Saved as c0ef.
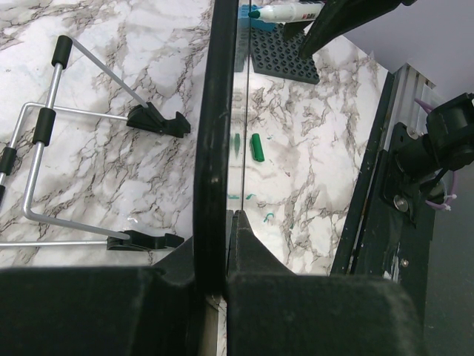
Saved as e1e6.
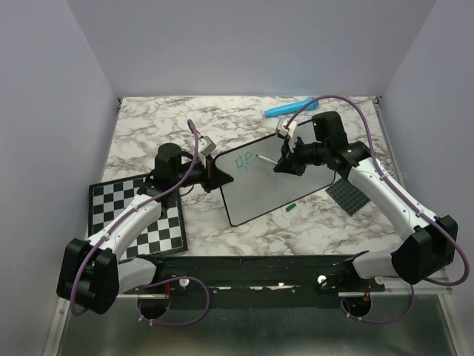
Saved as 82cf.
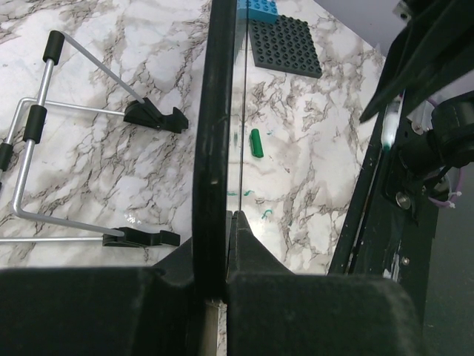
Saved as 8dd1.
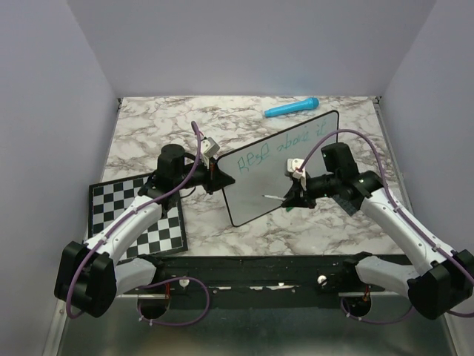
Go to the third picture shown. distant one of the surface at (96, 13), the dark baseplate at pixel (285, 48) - the dark baseplate at pixel (285, 48)
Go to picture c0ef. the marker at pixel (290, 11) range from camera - 6.2 in
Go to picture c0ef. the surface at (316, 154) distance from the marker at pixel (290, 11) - 12.5 in
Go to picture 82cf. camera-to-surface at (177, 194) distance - 13.3 in
